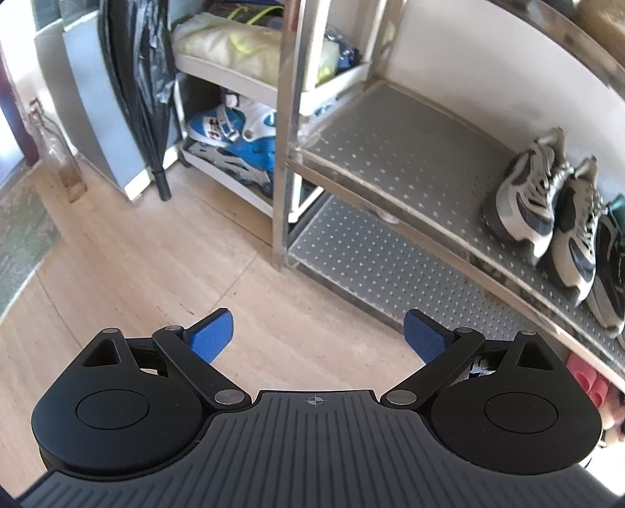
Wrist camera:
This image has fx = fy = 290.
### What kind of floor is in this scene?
It is a light beige floor with thin seams, like tile or wood-look flooring.

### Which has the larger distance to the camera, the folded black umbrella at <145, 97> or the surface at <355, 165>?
The folded black umbrella at <145, 97>

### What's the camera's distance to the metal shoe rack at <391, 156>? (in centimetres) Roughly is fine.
35 cm

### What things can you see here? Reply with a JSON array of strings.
["metal shoe rack", "white rack", "sneakers", "blue and white shoes", "black umbrella", "clear glass bottle", "pink footwear", "green mat", "robot gripper"]

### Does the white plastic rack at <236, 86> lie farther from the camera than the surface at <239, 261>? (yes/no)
No

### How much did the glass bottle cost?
The photo doesn't show what the bottle cost, so I can't tell.

